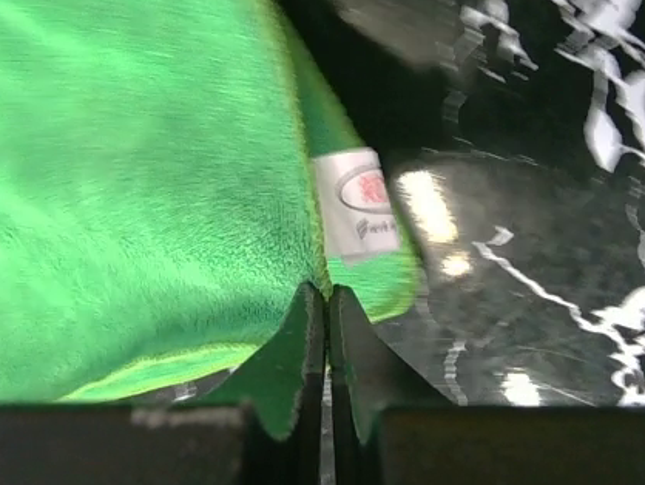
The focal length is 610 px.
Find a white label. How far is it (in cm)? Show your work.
Location: (357, 215)
Opposite edges: (342, 151), (365, 257)
Size in pixels = √((365 − 342)² + (257 − 151)²) = 108 px
Actual size ≈ 3.1 cm
Depth = focal length × actual size / size in pixels = 610 × 3.1 / 108 = 17.5 cm
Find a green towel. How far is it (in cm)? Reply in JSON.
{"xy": [84, 113], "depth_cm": 20.1}
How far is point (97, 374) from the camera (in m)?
0.25
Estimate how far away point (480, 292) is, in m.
0.19
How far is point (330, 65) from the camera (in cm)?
17.0
